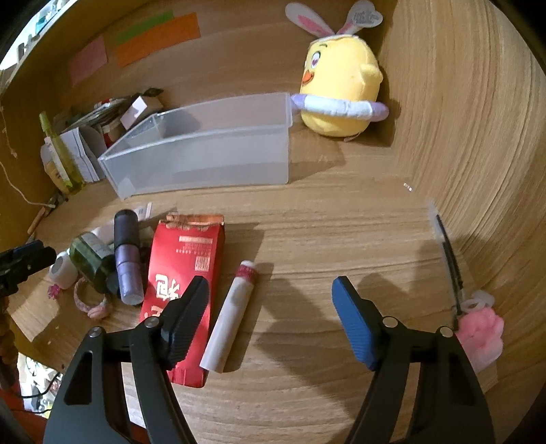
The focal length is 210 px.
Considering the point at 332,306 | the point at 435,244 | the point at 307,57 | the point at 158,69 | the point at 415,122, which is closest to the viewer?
the point at 332,306

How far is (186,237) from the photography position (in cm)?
15.2

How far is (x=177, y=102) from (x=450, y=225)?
0.525m

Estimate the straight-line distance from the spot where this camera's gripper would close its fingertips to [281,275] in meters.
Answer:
0.032

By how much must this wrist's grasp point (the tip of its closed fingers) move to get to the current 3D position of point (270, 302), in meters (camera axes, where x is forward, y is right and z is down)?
(0.017, -0.001, 0.019)

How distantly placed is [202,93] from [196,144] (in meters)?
0.262

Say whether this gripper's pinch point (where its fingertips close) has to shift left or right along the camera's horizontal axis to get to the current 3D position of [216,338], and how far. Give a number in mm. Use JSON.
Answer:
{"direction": "left", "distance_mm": 35}

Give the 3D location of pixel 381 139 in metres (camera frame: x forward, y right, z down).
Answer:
(0.311, 0.197, -0.153)

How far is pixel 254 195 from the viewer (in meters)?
0.232

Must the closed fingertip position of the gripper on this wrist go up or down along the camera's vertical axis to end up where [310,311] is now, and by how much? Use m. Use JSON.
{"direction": "down", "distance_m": 0.023}

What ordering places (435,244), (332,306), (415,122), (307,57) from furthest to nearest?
1. (307,57)
2. (415,122)
3. (435,244)
4. (332,306)

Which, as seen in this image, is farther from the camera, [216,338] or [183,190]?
[183,190]

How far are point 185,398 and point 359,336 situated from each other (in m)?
0.119

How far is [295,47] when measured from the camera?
29.4 cm

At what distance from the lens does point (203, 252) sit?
5.86 inches

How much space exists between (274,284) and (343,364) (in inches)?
3.11

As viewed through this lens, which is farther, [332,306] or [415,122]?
[415,122]

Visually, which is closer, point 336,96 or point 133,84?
point 336,96

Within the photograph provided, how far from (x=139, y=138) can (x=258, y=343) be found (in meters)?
0.353

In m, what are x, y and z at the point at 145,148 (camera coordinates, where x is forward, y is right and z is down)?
(0.201, -0.144, -0.090)

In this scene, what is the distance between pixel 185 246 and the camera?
15.0cm

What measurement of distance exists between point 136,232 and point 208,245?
0.076 meters

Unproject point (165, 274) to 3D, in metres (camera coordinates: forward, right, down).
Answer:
(0.141, -0.077, 0.036)

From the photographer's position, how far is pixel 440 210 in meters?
0.180

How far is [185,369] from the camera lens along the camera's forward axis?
107mm

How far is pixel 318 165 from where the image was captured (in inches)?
10.33

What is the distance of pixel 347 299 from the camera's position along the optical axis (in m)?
0.086
